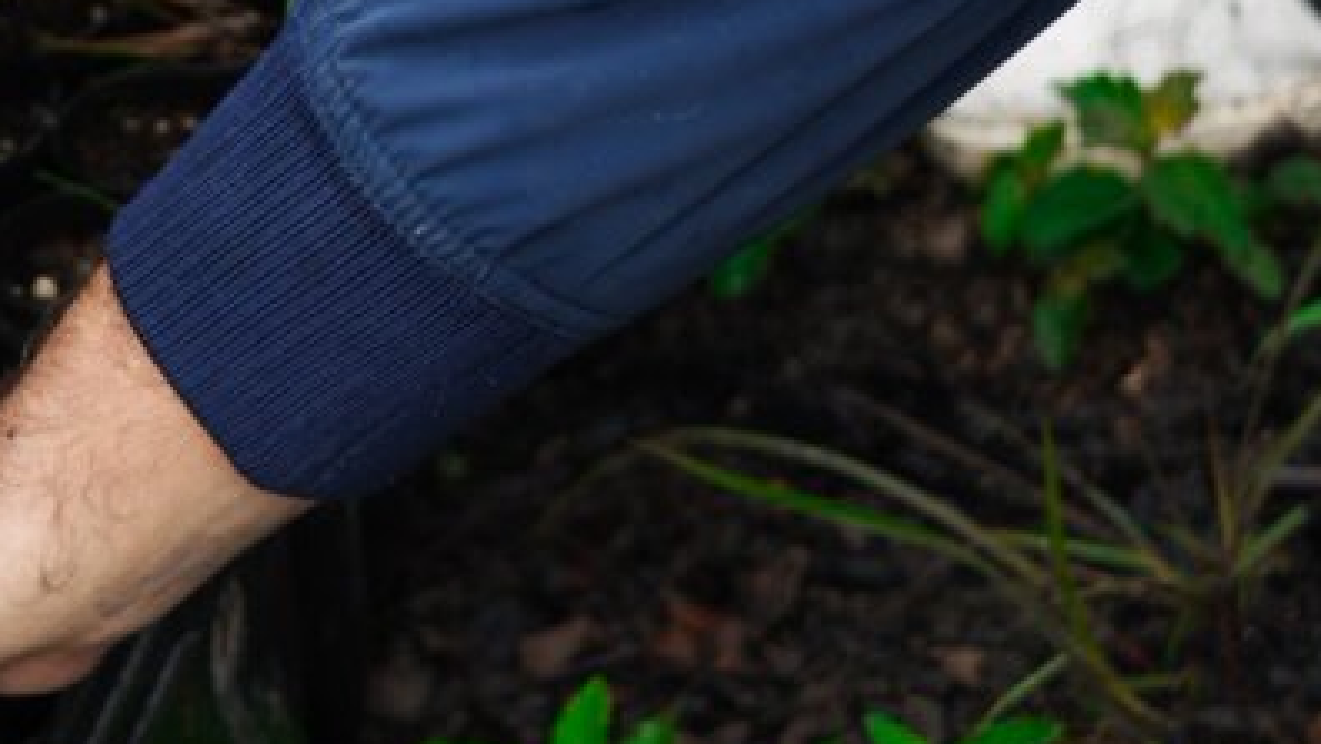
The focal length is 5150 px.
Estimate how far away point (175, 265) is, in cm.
110.4
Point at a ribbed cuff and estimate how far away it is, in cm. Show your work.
Location: (308, 301)
Edges: (175, 161), (431, 445)
Size in pixels = sqrt((431 - 175)^2 + (445 - 161)^2) = 382 px
Actual size: about 8.2 cm
Depth = focal length * actual size / size in pixels = 5150 * 8.2 / 382 = 110.5 cm
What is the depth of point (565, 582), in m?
1.426
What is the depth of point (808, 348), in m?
1.476
